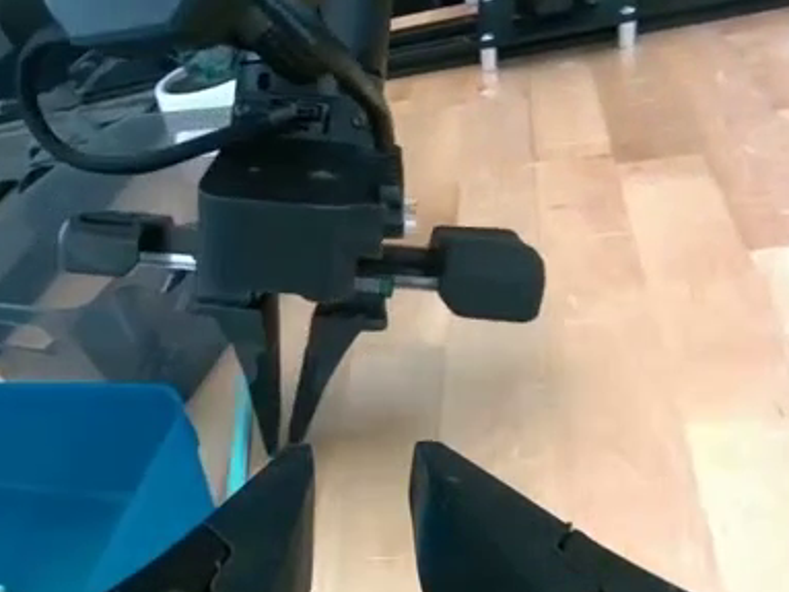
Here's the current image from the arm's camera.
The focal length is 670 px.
Measured at the fingertips, my distance to the blue bin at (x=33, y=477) is 25 centimeters.
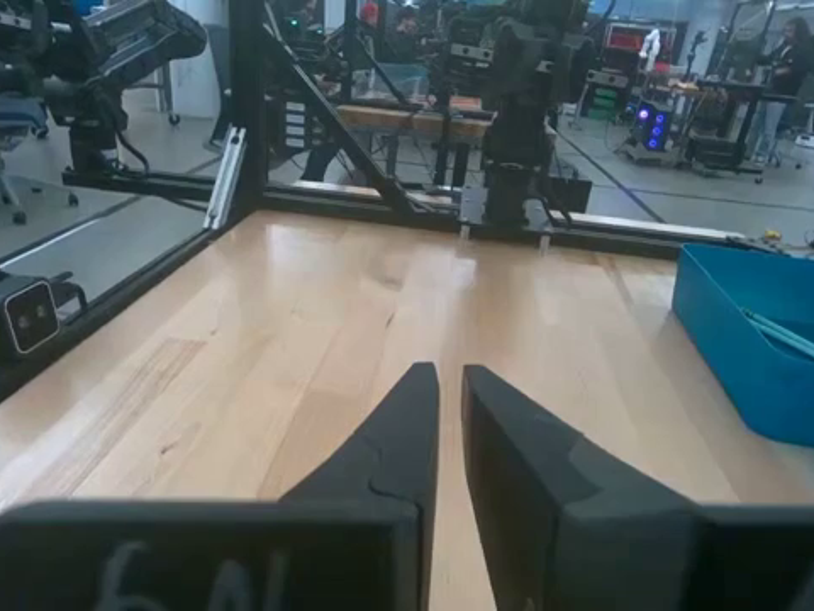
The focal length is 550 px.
Measured at the fingertips, my distance to the blue tray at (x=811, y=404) is 38 centimeters.
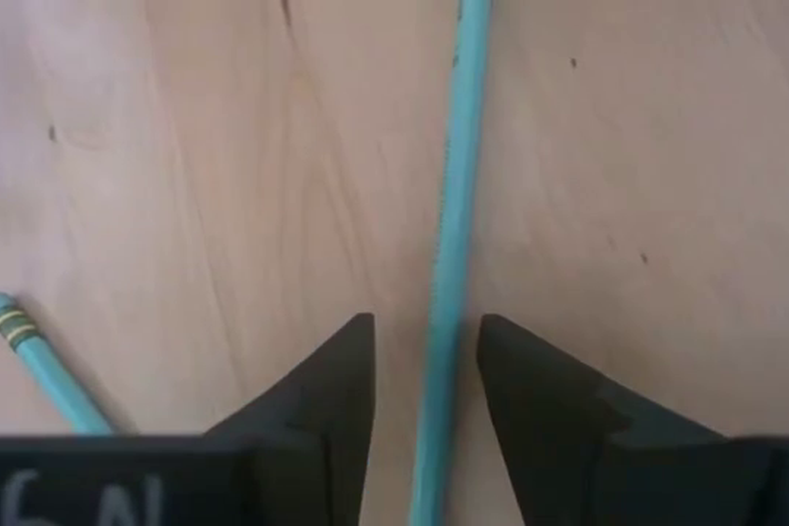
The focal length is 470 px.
Measured at the fingertips, my distance to the light-blue pencil at (x=15, y=323) is 11 centimeters.
